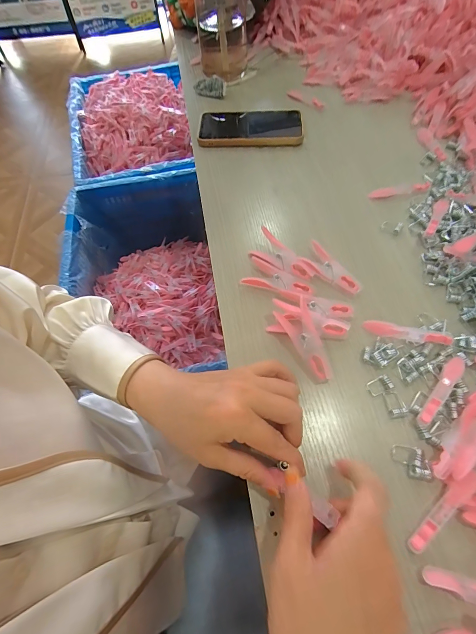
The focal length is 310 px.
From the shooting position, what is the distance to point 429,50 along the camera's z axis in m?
0.486

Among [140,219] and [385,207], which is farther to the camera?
[140,219]

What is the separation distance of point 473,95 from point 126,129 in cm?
99.9

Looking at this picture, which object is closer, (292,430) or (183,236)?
(292,430)

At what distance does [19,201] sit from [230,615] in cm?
175.8

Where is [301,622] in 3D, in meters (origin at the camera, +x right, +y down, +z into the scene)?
(0.034, 0.162, 0.162)

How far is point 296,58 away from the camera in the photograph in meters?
0.572

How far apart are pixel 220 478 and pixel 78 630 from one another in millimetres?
313

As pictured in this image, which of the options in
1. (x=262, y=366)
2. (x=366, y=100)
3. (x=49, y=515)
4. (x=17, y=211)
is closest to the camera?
(x=49, y=515)

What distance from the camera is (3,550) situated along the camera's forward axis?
0.164 m

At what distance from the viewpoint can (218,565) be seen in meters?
0.374

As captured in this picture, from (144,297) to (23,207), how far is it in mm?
1063

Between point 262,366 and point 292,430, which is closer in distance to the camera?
point 292,430

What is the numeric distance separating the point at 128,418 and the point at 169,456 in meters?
0.077

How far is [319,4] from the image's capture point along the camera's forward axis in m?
0.589

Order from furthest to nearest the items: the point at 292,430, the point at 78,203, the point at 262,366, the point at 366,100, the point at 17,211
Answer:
the point at 17,211 → the point at 78,203 → the point at 366,100 → the point at 262,366 → the point at 292,430

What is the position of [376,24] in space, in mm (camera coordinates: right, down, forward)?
(241, -509, 532)

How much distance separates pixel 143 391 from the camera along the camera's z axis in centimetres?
25.7

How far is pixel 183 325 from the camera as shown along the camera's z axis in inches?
32.03

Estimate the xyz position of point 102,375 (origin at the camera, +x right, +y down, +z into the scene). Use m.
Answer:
(-0.121, 0.052, 0.273)

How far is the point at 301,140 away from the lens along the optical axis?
448 mm

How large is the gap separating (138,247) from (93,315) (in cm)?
83.7

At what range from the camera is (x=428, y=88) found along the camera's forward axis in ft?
1.584
